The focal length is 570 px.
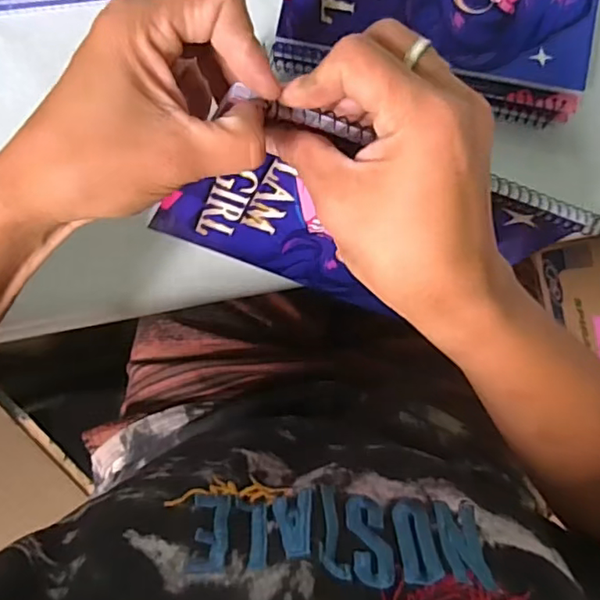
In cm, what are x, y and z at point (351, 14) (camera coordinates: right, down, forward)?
(3.1, -18.5, 35.4)

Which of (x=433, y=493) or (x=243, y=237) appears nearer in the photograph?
(x=433, y=493)

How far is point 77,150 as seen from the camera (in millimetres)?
194

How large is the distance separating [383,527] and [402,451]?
86 mm

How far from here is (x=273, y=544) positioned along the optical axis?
242 millimetres

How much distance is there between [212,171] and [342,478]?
170 mm

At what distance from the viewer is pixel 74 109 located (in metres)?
0.194

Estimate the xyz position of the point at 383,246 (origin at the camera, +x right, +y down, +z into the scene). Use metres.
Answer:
(0.029, -0.021, 0.209)

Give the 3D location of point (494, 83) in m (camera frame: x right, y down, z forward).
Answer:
(0.122, -0.140, 0.361)

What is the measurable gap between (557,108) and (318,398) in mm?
264

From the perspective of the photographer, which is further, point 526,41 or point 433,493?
point 526,41

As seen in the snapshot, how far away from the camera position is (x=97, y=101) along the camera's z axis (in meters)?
0.193

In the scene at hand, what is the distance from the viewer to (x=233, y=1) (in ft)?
0.628

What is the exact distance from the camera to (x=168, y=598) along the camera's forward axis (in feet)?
0.710

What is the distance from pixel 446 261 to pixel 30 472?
533 mm

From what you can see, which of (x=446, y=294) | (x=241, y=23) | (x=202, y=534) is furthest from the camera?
(x=202, y=534)

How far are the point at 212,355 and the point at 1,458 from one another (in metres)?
0.270

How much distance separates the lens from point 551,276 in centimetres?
98.4

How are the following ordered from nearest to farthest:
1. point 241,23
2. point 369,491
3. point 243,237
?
point 241,23 < point 369,491 < point 243,237

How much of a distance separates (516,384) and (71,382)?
886mm

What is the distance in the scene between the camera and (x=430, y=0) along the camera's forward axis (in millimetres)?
354

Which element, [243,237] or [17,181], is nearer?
[17,181]

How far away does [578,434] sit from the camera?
25.6 centimetres
